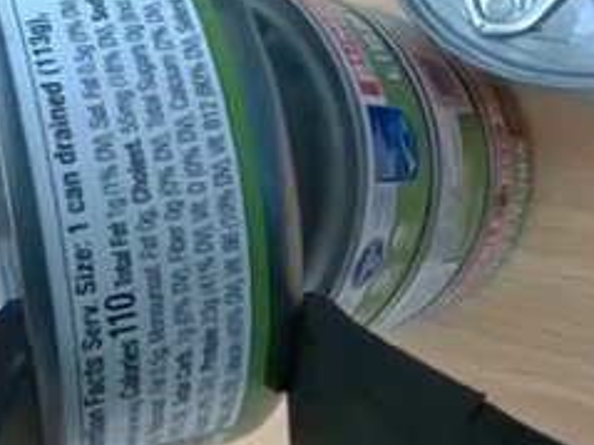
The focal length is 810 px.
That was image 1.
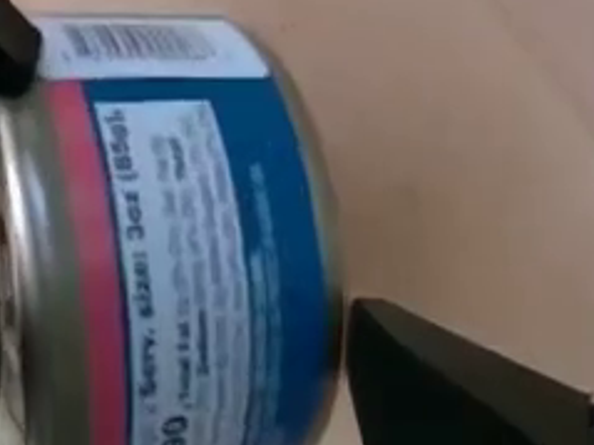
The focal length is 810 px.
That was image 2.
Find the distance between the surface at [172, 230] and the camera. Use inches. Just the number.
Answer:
3.8
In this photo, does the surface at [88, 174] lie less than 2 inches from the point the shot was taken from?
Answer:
no
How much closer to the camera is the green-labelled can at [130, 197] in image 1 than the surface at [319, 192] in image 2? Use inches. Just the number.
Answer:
0.9
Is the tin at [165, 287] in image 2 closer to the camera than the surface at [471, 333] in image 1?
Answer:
yes
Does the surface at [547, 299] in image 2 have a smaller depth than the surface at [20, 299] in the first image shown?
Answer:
no
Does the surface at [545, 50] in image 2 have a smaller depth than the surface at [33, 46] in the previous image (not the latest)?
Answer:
no
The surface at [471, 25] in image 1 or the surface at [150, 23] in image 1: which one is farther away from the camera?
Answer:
surface at [471, 25] in image 1
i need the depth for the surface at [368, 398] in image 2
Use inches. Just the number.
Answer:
4.2
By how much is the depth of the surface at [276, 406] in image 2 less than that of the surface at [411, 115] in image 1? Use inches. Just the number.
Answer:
1.8
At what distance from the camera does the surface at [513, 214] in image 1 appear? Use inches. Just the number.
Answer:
8.2
